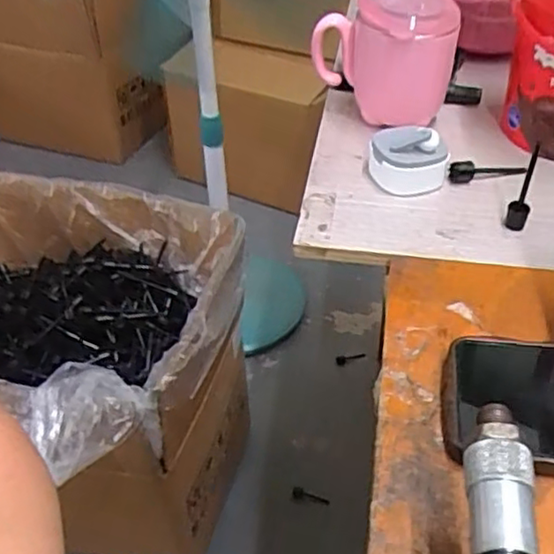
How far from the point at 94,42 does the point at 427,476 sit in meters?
1.65

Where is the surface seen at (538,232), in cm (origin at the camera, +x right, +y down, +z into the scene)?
(18.0, -3.1, 44.4)

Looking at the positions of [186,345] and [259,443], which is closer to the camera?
[186,345]

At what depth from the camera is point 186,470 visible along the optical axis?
0.85 meters

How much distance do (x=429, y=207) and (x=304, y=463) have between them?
30.50 inches

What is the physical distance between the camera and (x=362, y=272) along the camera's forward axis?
1388 millimetres

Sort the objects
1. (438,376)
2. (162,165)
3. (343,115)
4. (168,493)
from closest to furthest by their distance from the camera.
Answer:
(438,376) → (343,115) → (168,493) → (162,165)

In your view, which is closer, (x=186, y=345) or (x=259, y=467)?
(x=186, y=345)

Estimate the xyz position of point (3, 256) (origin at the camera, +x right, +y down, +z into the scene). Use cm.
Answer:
(-42.5, -3.0, 107.9)

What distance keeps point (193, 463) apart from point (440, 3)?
2.027ft

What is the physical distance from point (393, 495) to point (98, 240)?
31.06 inches

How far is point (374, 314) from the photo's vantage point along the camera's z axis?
1.39 meters

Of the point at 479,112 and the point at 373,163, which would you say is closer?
the point at 373,163

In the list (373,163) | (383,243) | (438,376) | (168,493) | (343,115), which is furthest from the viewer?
(168,493)

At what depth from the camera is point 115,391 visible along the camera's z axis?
696 millimetres

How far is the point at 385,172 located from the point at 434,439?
0.727ft

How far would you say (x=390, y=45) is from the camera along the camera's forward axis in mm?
504

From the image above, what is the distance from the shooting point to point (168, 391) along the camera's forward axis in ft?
2.29

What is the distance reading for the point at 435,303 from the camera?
38.8 cm

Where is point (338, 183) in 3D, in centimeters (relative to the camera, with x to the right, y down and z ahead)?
(4.6, -6.8, 49.2)

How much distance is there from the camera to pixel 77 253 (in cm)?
104.3

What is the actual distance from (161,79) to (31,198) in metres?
0.81

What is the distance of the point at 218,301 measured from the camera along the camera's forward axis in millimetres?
791
